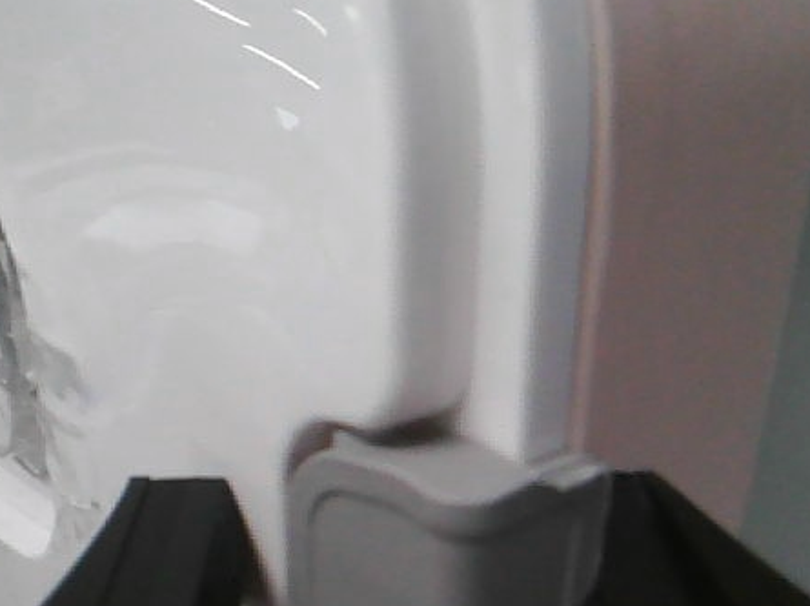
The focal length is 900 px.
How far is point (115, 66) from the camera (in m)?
0.108
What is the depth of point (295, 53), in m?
0.088
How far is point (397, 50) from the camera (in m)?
0.081
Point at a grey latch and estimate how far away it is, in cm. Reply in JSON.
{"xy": [445, 557], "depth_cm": 8.5}
